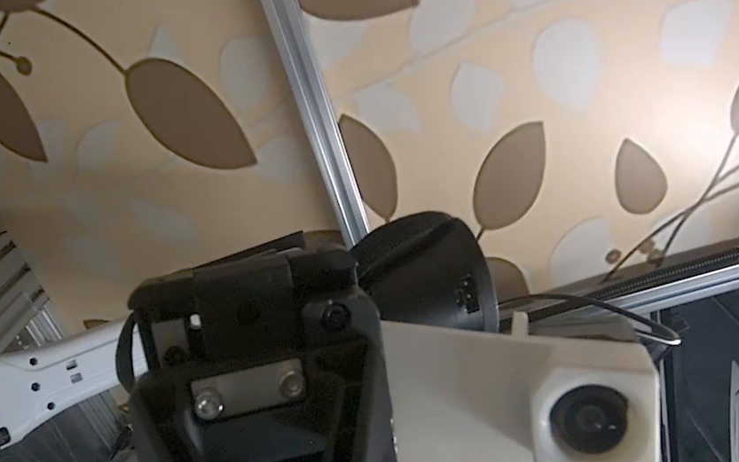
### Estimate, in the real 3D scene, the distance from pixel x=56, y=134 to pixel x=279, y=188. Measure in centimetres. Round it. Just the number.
25

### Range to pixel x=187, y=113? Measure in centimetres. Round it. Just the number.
64

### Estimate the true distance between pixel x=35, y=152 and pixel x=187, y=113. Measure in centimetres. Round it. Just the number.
18

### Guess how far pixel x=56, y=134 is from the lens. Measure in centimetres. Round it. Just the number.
65

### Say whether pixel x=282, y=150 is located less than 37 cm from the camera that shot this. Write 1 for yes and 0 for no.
0

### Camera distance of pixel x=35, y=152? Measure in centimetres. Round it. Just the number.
66

